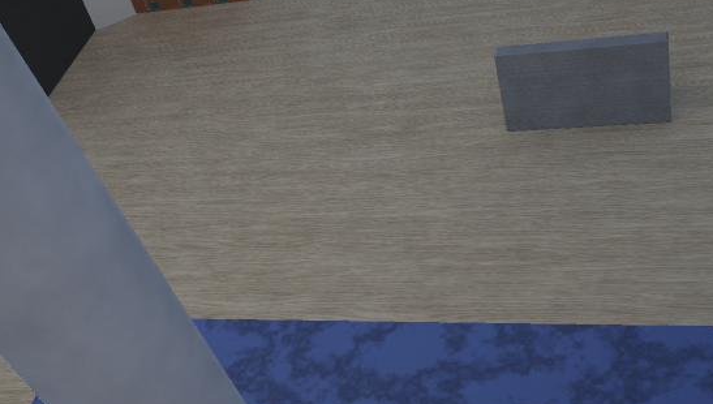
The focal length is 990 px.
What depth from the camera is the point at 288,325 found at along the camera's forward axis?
3.088 ft

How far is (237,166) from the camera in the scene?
2.337 meters

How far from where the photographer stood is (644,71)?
2.022 metres

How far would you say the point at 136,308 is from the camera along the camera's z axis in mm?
436

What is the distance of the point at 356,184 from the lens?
218.1cm

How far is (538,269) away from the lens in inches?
73.52

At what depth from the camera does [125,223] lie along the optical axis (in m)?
0.443

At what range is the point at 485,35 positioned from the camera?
8.231 feet

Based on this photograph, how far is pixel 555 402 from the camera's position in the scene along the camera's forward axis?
809 millimetres
